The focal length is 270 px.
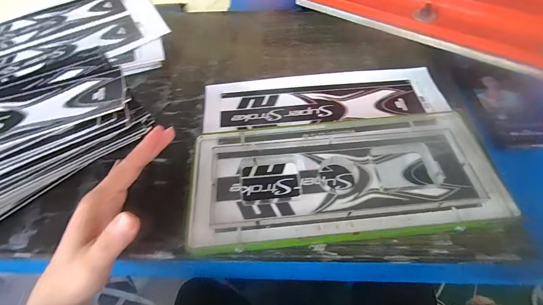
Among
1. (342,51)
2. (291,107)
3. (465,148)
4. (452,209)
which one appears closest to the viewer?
(452,209)

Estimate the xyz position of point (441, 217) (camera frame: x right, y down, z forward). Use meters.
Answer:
(0.162, 0.062, 0.261)

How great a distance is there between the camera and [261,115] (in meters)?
0.366

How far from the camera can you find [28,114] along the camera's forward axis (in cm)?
28.2

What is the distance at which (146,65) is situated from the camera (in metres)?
0.416

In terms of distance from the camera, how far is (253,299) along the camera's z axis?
0.763 meters

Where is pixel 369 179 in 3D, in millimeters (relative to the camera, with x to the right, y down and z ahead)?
(106, 30, 296)

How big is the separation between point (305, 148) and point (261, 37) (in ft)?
0.810

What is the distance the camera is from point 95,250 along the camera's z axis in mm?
198

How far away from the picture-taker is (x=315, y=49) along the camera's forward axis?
17.53 inches

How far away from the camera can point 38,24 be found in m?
0.491

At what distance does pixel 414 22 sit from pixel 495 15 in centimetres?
8.9

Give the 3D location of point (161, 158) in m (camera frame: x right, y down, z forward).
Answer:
(-0.135, 0.007, 0.337)

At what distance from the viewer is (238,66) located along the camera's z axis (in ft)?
1.405

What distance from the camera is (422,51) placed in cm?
41.1

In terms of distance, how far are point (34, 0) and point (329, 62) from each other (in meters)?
1.191

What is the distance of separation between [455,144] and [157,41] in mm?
448

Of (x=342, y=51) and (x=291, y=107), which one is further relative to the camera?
(x=342, y=51)

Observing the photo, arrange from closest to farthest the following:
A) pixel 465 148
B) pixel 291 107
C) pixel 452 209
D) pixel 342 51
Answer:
1. pixel 452 209
2. pixel 465 148
3. pixel 291 107
4. pixel 342 51

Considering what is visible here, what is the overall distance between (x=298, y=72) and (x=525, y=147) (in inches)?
11.95

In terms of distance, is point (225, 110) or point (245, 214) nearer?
point (245, 214)

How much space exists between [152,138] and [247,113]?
13.7 centimetres

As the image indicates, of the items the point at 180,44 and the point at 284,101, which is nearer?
the point at 284,101
